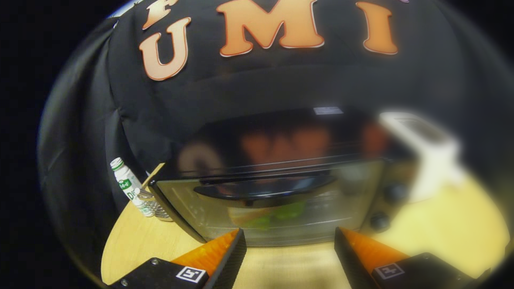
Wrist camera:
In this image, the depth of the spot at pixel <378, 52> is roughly 0.403 m.
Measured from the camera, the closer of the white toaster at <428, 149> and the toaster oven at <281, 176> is the toaster oven.
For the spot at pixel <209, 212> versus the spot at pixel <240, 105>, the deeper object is the spot at pixel <240, 105>.
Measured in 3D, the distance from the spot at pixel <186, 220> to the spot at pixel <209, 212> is 0.051 m.
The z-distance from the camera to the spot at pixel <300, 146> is 0.174 m.
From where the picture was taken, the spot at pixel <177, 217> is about 0.199 m away.
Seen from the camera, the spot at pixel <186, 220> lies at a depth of 0.202 m.
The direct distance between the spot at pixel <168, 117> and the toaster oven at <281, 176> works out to 0.668 m.
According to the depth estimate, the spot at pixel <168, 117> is 0.656 m from the camera.
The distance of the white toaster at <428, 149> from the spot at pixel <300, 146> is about 0.229 m.
